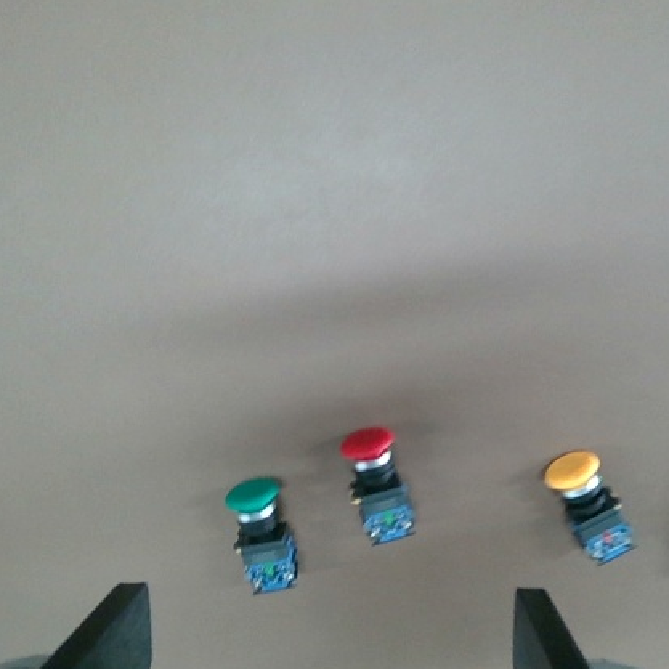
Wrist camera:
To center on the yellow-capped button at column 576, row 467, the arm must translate right.
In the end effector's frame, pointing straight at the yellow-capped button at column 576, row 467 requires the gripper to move down.
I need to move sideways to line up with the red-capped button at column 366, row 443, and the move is 4 mm right.
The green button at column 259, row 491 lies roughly 289 mm from the fingertips.
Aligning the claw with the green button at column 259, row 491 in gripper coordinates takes 72 mm left and 53 mm down.
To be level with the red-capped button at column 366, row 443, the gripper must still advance 270 mm.
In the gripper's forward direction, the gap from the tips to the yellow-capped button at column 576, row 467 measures 278 mm.
